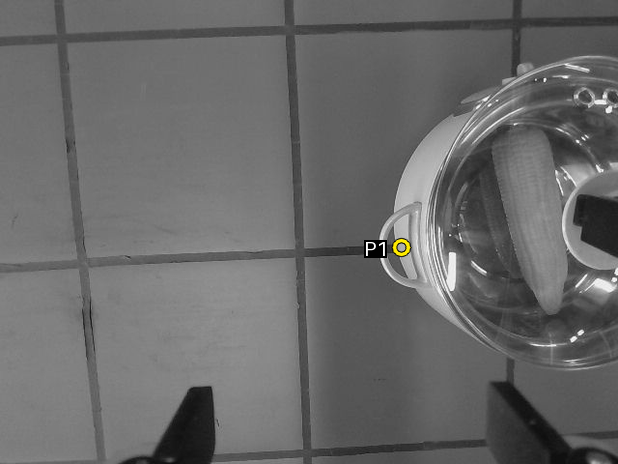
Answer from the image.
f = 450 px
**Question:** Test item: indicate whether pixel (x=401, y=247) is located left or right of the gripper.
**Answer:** right

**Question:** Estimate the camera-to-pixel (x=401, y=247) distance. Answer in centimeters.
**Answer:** 43.3

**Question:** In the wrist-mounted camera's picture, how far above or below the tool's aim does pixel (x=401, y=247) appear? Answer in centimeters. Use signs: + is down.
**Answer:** -1.6

